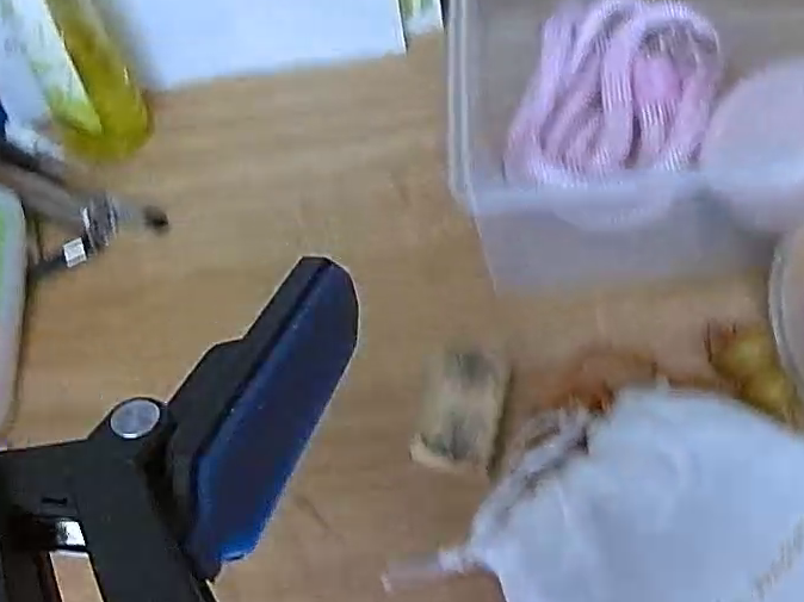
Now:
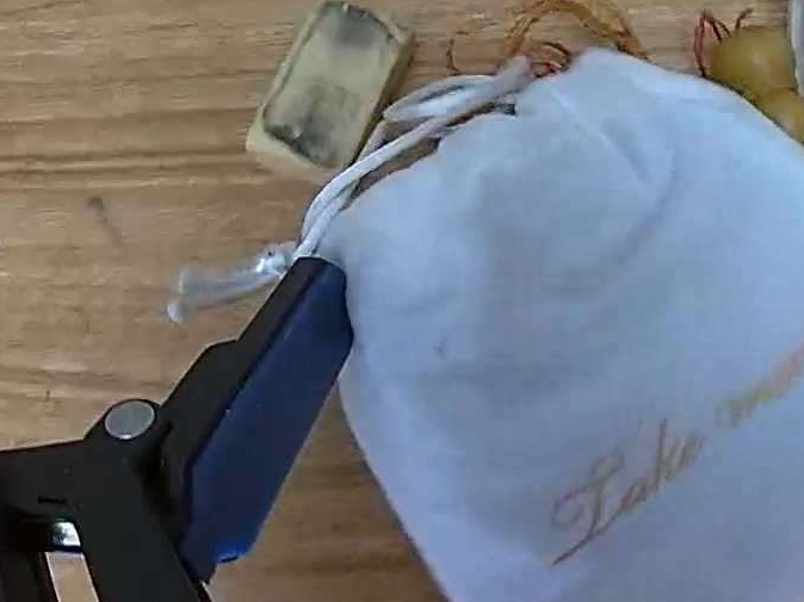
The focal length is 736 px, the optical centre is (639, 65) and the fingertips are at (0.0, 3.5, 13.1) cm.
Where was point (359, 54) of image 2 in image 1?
[480, 391]
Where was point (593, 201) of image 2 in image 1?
[649, 492]
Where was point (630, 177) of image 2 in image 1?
[667, 474]
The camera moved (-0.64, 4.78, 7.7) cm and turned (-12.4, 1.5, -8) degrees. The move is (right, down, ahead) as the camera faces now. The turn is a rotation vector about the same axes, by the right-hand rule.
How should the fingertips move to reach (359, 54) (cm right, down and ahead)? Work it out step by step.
In image 1: (480, 391)
Lens distortion: too large to triangulate
Estimated depth ≈ 15.0 cm
Right of the camera ≈ -6.0 cm
Down from the camera ≈ -0.3 cm
Offset = (right, down, depth) - fingertips = (-6.0, -0.3, 15.0) - (0.0, 3.5, 13.1) = (-6.0, -3.8, 1.9) cm
If I closed now, would that point be between the fingertips? no
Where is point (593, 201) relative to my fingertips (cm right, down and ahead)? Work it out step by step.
In image 1: (649, 492)
Lens distortion: too large to triangulate
Estimated depth ≈ 11.3 cm
Right of the camera = (x - centre x) · depth / focal length = (593 - 639) · 11.3 / 736 = -0.7 cm
Down from the camera = (y - centre y) · depth / focal length = (201 - 65) · 11.3 / 736 = 2.1 cm
Offset = (right, down, depth) - fingertips = (-0.7, 2.1, 11.3) - (0.0, 3.5, 13.1) = (-0.7, -1.4, -1.8) cm
If I closed now, would that point be between the fingertips? maybe
